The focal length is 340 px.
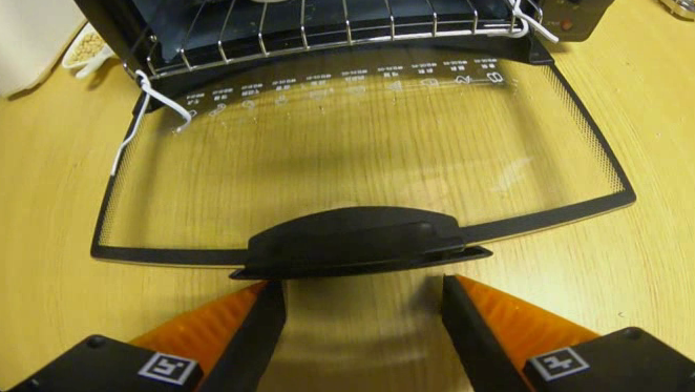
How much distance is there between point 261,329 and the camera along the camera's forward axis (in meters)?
0.126

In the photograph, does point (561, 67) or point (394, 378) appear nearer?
point (394, 378)

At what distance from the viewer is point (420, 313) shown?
16.0cm

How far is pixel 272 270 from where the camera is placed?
12.7 cm

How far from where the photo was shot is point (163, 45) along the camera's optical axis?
18.2cm

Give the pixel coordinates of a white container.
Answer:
[17, 23]

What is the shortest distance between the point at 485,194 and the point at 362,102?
3.99 inches

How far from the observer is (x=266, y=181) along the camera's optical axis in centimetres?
19.8

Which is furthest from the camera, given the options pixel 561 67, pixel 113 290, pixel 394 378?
pixel 561 67

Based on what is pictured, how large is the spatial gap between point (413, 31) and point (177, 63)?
142 mm

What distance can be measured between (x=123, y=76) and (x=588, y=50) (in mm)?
417

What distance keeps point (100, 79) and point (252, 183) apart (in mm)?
220

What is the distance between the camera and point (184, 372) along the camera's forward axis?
0.073 metres

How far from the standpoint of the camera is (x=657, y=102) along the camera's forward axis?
0.190m

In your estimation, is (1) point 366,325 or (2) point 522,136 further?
(2) point 522,136

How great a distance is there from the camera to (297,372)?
0.155 meters

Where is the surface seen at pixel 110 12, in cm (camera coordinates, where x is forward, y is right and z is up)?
(13.4, -14.0, 11.2)

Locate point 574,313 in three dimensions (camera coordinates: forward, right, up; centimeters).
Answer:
(15.1, 12.2, -8.1)
